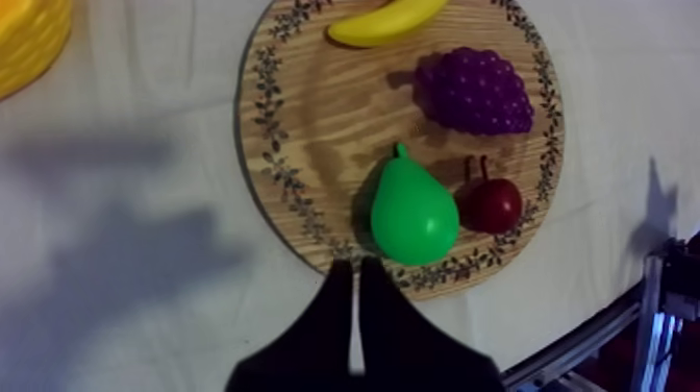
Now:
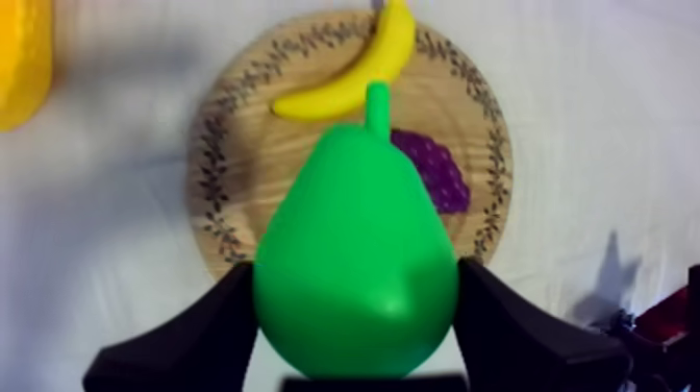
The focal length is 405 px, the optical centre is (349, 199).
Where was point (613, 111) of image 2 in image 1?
[629, 41]
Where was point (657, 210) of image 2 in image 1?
[683, 136]
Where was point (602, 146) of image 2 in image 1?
[628, 74]
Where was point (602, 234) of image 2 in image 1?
[643, 161]
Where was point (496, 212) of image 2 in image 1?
[554, 134]
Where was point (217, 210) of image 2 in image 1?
[275, 149]
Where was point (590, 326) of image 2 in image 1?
[648, 256]
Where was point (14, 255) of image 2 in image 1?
[26, 240]
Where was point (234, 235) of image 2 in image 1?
[297, 177]
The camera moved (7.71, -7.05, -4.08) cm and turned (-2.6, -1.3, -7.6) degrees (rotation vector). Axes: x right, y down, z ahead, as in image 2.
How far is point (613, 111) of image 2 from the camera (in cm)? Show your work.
In image 1: (629, 41)
Lens distortion: too large to triangulate
Estimated depth ≈ 47.8 cm
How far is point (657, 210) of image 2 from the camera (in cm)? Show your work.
In image 1: (683, 136)
Lens distortion: too large to triangulate
Estimated depth ≈ 53.3 cm
